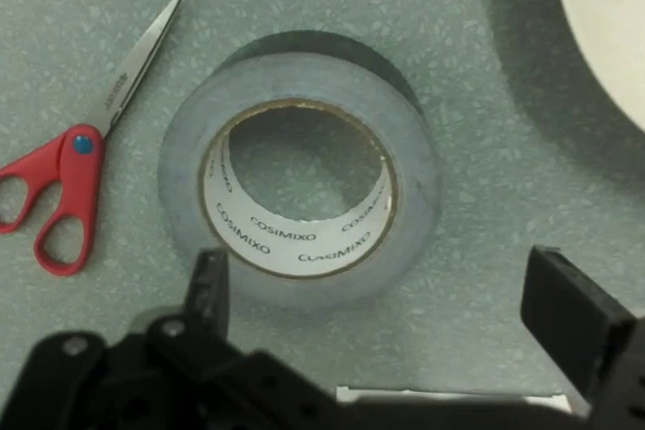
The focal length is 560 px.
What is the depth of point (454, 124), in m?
0.259
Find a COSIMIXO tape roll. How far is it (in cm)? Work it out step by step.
Position in the image: (305, 264)
Opposite edges: (167, 214), (426, 131)
Size in pixels = √((426 − 167)² + (214 − 131)²) = 272 px
Actual size ≈ 11.2 cm
Distance = focal length × actual size ÷ size in pixels = 560 × 11.2 ÷ 272 = 23.1 cm
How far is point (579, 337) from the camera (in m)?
0.132
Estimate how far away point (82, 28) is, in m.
0.265
